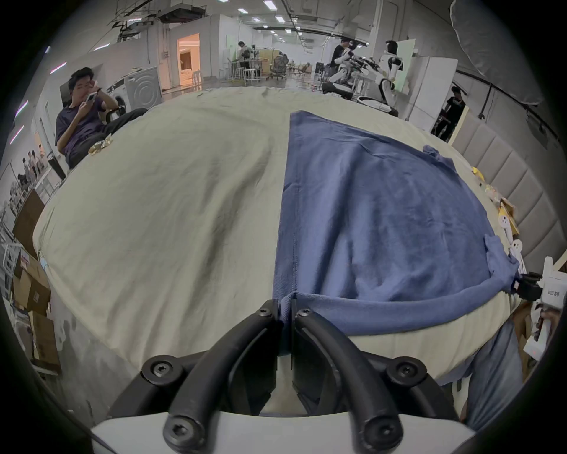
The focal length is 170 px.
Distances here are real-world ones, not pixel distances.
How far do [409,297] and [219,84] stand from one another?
19.113 ft

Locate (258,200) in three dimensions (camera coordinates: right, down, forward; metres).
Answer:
(-0.030, -0.032, 0.200)

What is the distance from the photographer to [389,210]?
200mm

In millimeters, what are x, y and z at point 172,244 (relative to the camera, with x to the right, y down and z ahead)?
(-121, 19, 156)

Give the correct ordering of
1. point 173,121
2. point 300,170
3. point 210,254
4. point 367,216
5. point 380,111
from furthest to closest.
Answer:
point 380,111
point 173,121
point 300,170
point 367,216
point 210,254

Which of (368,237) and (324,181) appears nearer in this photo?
(368,237)

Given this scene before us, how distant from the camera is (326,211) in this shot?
0.599 feet

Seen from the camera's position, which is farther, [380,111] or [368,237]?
[380,111]

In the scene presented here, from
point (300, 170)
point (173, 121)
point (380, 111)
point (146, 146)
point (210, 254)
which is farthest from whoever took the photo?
point (380, 111)

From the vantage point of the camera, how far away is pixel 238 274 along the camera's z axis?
0.148 metres

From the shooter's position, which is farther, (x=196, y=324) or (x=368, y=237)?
(x=368, y=237)

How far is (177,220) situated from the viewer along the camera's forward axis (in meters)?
0.174

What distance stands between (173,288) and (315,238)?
147 mm

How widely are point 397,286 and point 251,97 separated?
0.719 metres

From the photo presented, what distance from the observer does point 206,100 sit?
51.3cm

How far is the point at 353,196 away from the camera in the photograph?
0.204m

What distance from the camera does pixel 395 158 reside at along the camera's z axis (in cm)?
28.9

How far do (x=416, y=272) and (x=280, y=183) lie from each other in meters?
0.199

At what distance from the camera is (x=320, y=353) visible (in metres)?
0.058

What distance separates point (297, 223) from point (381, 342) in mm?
148

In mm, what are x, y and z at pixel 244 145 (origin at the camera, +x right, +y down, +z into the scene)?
(-70, -145, 270)

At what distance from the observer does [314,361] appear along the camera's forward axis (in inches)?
2.44
